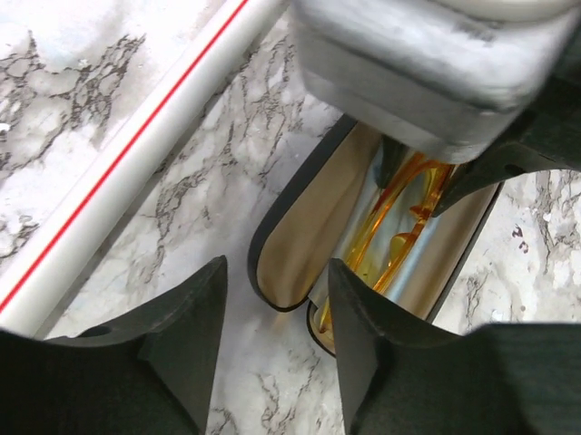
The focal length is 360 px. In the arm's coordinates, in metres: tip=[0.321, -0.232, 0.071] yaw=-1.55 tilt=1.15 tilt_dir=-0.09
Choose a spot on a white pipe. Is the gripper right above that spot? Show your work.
White pipe: at (43, 271)
Where the gripper would land: (270, 271)
Error right in the image ≈ -0.096 m
Error up in the image ≈ -0.003 m
Image right, in the arm's axes = (cos(yaw), sin(yaw)) = (cos(-1.55), sin(-1.55)) = (0.021, -1.000)
Image up, in the arm's axes = (-sin(yaw), cos(yaw)) = (1.000, 0.021)
Move = error right × image right + error up × image up = -0.096 × (0.021, -1.000) + (-0.003) × (1.000, 0.021) = (-0.005, 0.096) m
Goal = tip + move = (0.321, -0.232) + (-0.005, 0.096) = (0.316, -0.136) m
Length of the move = √((-0.005)² + 0.096²) = 0.096 m
Lined up (within 0.02 m)? 0.096 ≥ 0.02, so no
